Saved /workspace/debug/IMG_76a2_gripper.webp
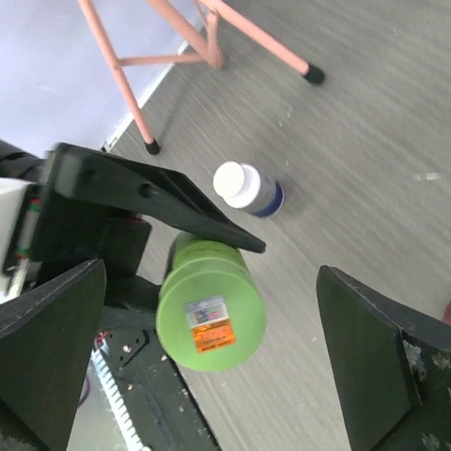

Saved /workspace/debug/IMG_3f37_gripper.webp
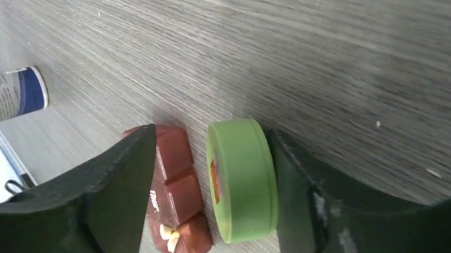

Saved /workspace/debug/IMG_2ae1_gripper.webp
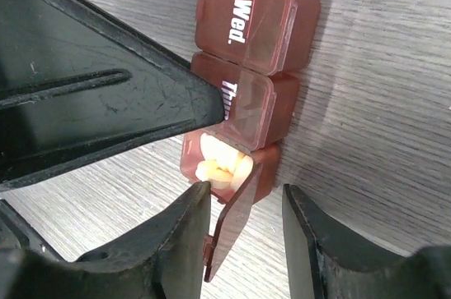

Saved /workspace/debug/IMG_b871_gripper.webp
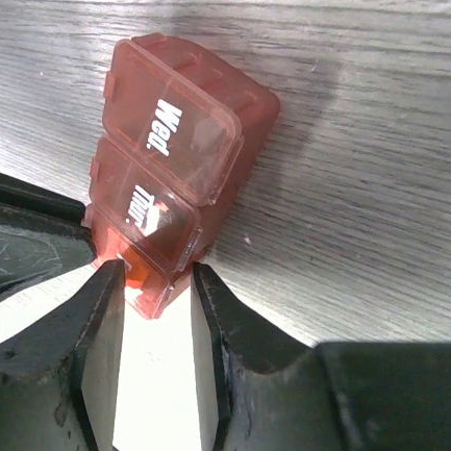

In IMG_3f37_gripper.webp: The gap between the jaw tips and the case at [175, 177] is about 6 cm.
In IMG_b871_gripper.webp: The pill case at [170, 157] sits 5 cm from the gripper's fingertips.
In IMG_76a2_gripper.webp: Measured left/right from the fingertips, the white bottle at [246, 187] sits 4 cm right.
